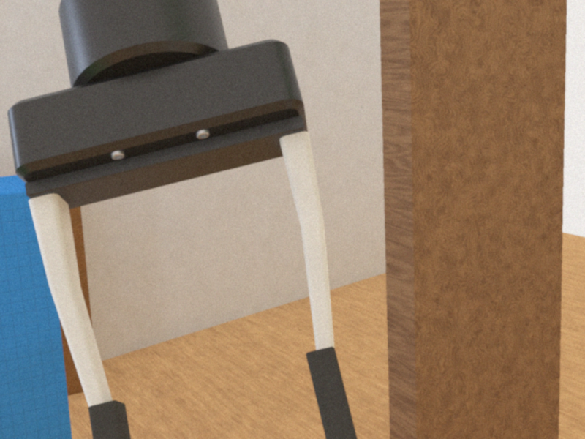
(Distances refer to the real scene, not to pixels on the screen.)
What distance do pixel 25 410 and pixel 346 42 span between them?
272.8 centimetres

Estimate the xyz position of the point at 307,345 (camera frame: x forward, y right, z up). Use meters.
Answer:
(3.573, 0.064, -0.538)

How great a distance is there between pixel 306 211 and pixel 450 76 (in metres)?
1.78

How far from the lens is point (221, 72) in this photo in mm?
327

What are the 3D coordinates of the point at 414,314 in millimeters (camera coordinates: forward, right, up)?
(2090, 305, -236)

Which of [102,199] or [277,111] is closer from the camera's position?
[277,111]

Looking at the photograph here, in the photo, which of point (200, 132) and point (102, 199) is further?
point (102, 199)

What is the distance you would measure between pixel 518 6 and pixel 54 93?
1953 mm

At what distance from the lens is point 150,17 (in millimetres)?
324

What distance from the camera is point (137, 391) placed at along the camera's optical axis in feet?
10.41

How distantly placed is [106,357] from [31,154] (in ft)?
10.91

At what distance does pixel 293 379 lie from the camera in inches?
126.61

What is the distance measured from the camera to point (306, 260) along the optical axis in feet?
1.04

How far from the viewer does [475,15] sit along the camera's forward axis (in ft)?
6.70

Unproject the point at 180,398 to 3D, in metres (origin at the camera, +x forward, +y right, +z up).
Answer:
(3.087, -0.411, -0.658)

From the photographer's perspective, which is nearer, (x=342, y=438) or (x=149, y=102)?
(x=342, y=438)

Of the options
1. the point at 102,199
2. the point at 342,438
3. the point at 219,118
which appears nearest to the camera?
the point at 342,438

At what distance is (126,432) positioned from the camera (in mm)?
309

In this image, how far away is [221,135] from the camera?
33.0 centimetres

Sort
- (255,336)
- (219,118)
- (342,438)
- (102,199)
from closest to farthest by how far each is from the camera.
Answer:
(342,438)
(219,118)
(102,199)
(255,336)

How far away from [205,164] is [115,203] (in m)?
3.20

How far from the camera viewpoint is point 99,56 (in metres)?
0.32
